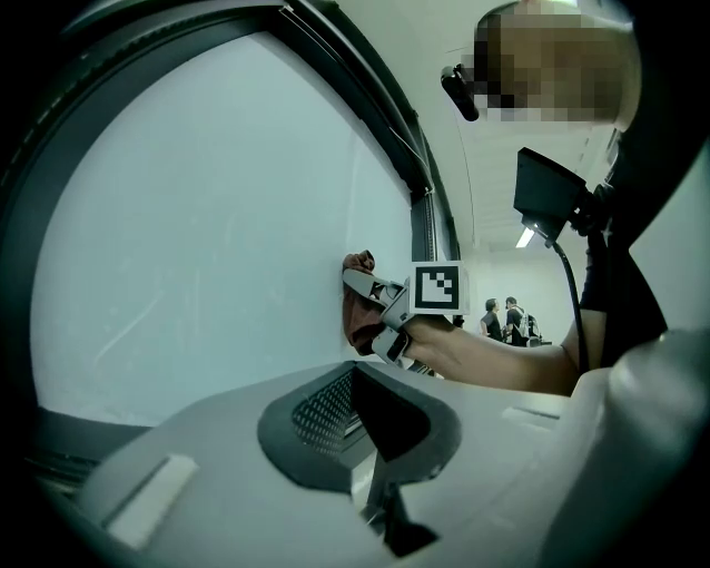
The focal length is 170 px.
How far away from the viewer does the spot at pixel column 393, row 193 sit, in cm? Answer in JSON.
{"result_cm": 55.6}
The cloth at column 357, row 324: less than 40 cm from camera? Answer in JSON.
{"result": true}
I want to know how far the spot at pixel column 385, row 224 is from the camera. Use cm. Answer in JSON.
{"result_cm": 48.7}
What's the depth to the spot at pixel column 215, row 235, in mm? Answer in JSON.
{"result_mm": 152}
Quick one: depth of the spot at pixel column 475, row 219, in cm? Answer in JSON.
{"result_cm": 236.9}
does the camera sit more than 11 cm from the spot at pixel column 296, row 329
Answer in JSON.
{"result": true}
